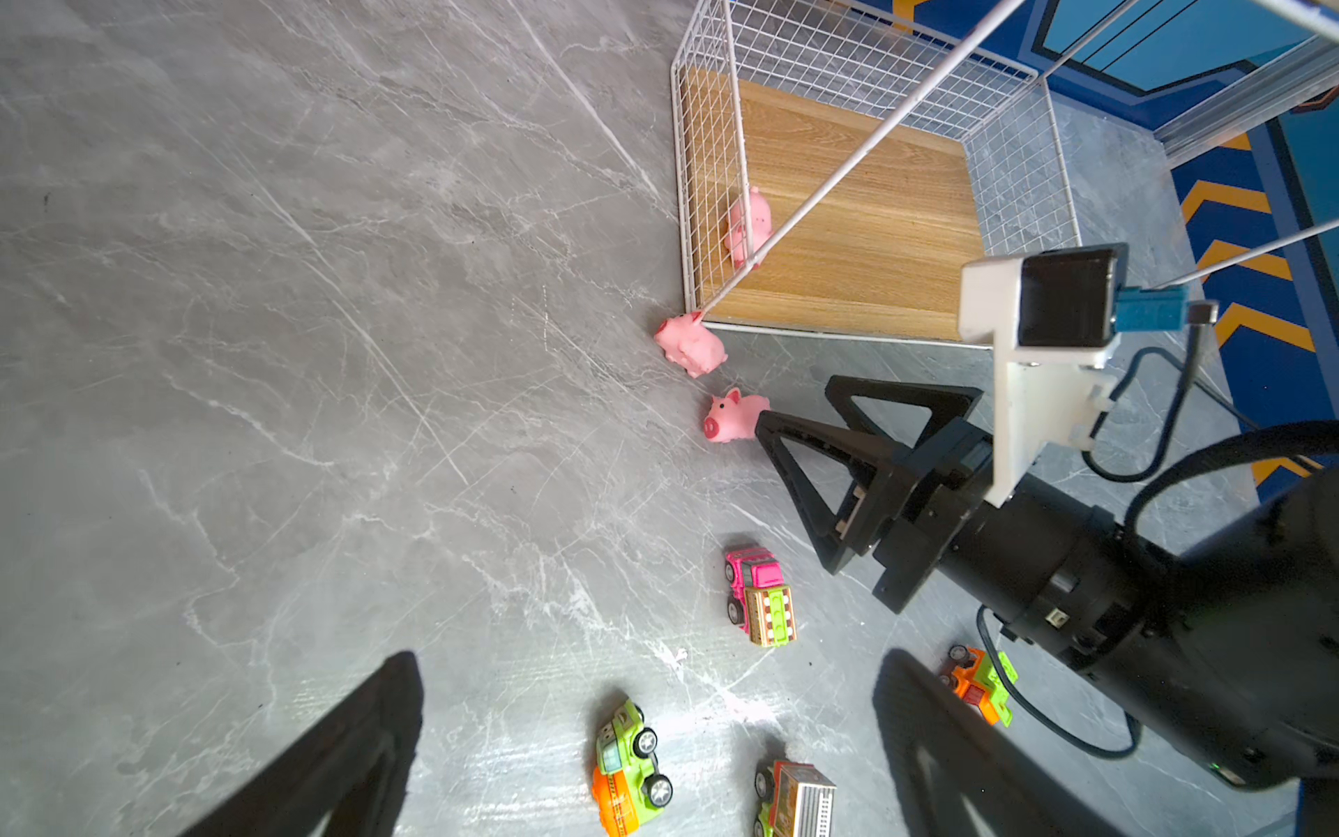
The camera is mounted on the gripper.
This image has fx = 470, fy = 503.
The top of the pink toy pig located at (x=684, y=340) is 31 mm above the table.
